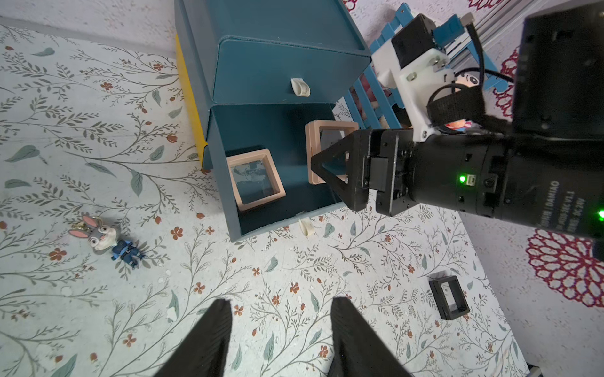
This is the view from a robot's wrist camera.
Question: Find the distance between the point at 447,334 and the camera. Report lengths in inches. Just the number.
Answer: 18.4

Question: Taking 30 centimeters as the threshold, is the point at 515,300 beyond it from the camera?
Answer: yes

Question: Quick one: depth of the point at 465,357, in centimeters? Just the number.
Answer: 46.8

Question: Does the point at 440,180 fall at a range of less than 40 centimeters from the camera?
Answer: yes

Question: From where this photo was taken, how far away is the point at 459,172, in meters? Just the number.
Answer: 0.168

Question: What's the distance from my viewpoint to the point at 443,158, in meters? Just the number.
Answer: 0.174

